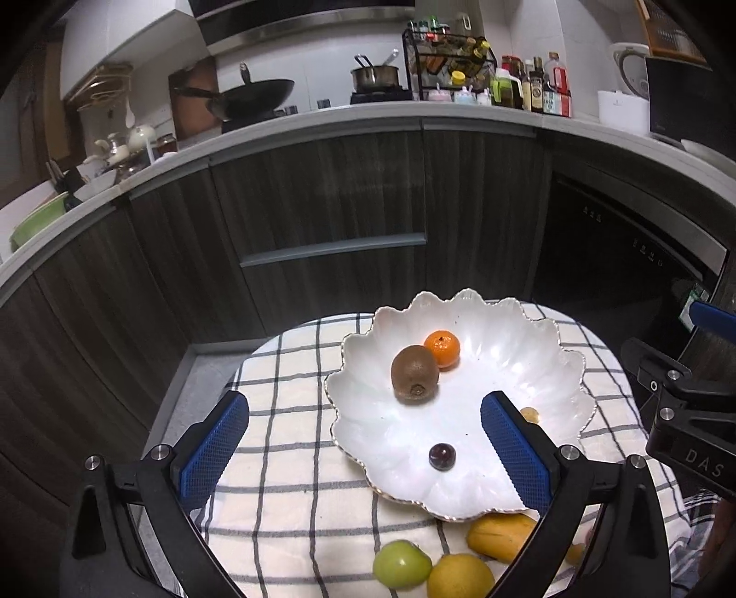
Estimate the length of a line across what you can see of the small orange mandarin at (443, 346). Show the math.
Real size ≈ 5.1 cm
Edges: (433, 331), (456, 365)
Apparent size = sqrt((456 - 433)^2 + (365 - 331)^2) = 41 px
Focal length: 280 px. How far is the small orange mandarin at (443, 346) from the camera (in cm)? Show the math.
Depth = focal length * real size / apparent size = 280 * 5.1 / 41 = 34.8 cm
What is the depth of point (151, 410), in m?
0.742
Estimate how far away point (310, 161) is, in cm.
65.8
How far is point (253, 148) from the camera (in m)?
0.618
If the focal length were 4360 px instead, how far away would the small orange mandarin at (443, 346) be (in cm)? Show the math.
Depth = focal length * real size / apparent size = 4360 * 5.1 / 41 = 542.3 cm
